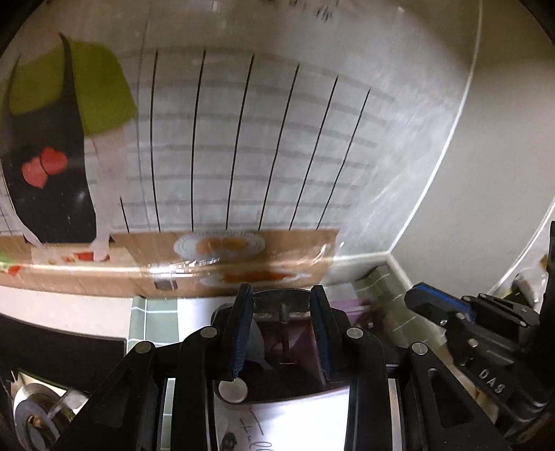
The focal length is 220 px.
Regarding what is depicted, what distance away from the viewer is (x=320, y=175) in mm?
244

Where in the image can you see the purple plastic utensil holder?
(298,382)

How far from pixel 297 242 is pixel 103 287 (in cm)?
30.0

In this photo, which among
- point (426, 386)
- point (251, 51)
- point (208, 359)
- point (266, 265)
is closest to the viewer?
point (426, 386)

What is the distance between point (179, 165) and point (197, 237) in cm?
9.4

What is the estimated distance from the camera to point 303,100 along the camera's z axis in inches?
7.19

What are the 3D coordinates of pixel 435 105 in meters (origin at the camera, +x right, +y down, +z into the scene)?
(0.211, -0.164, 0.208)

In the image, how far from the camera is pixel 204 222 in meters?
0.243

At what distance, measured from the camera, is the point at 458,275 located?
0.245 meters

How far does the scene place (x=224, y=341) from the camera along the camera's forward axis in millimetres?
75

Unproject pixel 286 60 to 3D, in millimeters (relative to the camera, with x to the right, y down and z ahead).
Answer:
(7, -144, 153)

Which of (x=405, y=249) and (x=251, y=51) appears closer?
(x=251, y=51)

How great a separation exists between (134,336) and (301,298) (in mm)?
246

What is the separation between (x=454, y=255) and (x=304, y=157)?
0.889 ft

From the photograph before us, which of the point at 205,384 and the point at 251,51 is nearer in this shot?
the point at 205,384

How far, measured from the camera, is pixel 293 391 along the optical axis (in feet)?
0.471

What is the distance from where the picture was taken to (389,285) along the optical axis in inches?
13.87

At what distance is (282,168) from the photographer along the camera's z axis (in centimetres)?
22.6
